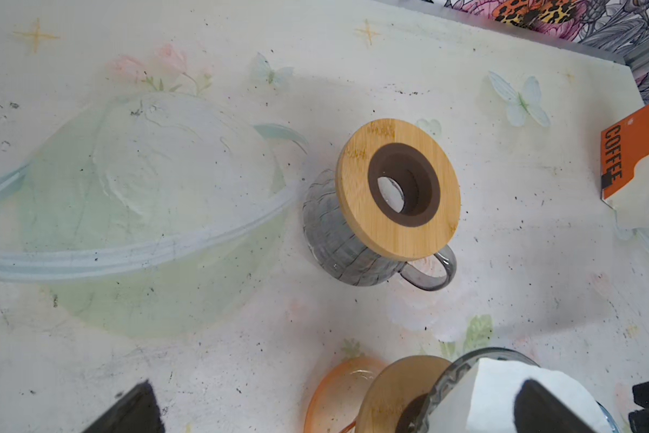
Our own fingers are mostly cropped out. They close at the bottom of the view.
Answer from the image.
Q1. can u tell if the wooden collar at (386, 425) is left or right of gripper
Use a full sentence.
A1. In this image, the wooden collar at (386, 425) sits on the gripper's right.

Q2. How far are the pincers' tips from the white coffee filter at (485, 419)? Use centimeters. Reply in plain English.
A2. Straight-line range from the fingertips to the white coffee filter at (485, 419): 9.6 cm.

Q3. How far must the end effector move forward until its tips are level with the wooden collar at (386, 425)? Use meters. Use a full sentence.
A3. Depth-wise, along the approach, the wooden collar at (386, 425) lies in front of the fingers by 0.073 m.

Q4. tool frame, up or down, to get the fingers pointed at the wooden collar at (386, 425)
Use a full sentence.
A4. In gripper coordinates, pointing straight at the wooden collar at (386, 425) requires the gripper to move down.

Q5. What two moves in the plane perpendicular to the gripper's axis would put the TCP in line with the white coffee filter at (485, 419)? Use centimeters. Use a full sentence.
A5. To center the white coffee filter at (485, 419) on the tool axis, the gripper moves 6.4 cm right and 6.2 cm down.

